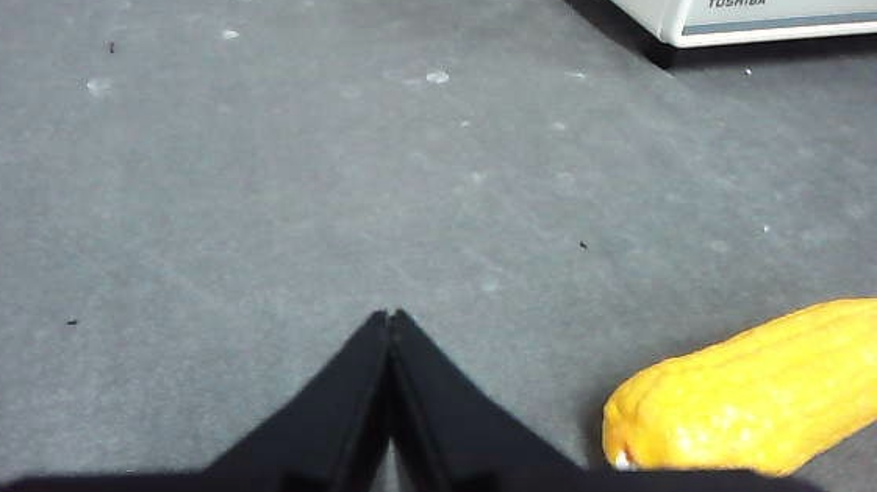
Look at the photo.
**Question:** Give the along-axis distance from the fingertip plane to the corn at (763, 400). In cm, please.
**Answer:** 7.0cm

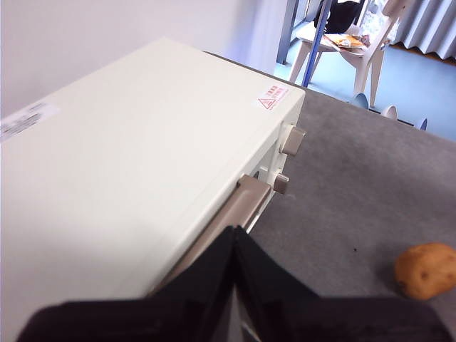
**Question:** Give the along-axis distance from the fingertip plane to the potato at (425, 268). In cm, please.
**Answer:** 22.3cm

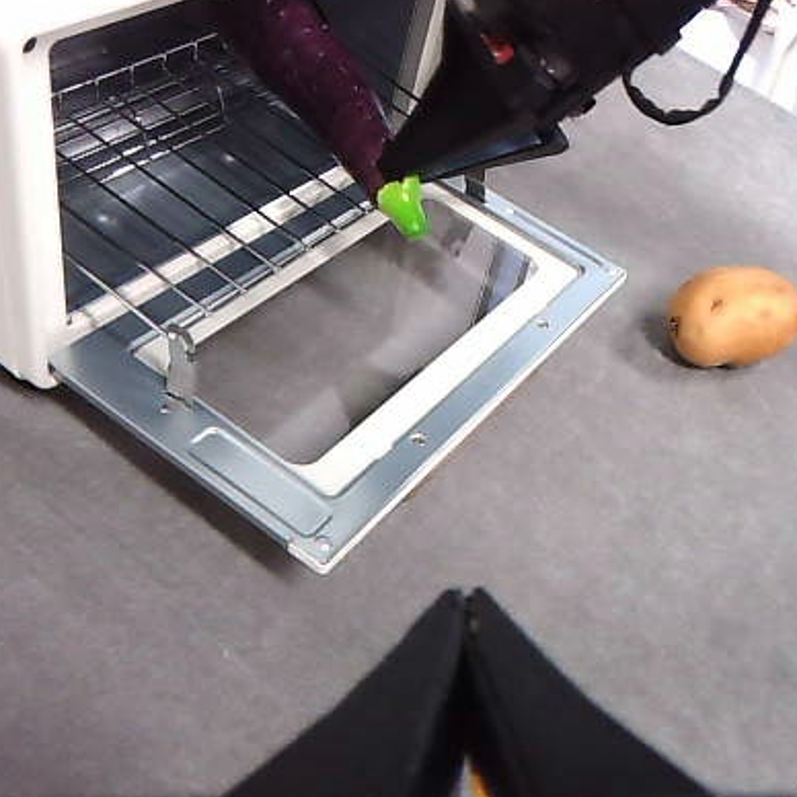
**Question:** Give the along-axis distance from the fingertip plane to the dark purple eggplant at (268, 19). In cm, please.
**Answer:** 42.3cm

